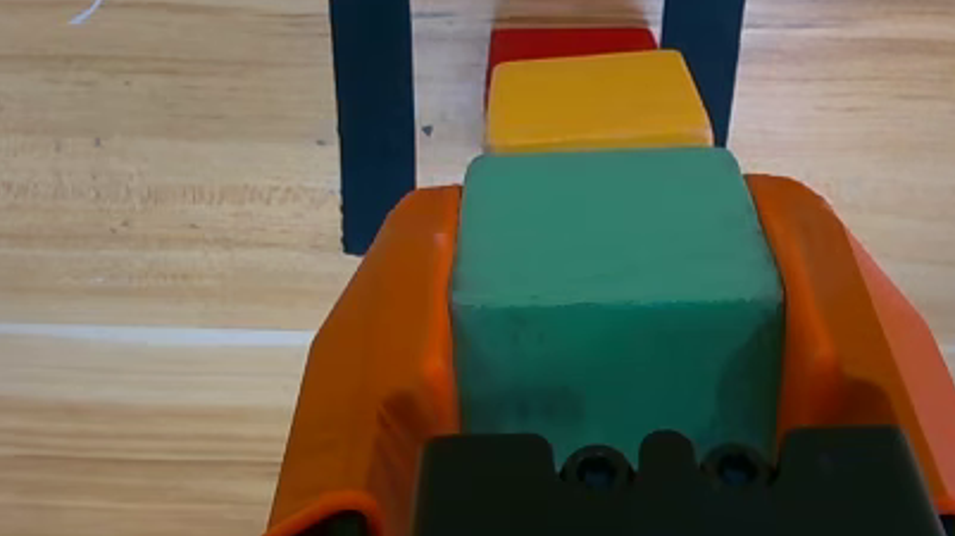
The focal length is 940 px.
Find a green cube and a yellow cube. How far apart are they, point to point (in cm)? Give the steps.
Green cube: pixel (620, 306), depth ≈ 11.3 cm
Yellow cube: pixel (634, 98), depth ≈ 16.2 cm
Offset in the image plane ≈ 2.9 cm
Depth offset = 16.2 − 11.3 = 4.9 cm
Total distance = √(offset in the image plane² + depth offset²) = √(2.9² + 4.9²) = 5.7 cm
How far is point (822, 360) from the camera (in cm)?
10.3
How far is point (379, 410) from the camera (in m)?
0.10
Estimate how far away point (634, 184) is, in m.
0.13
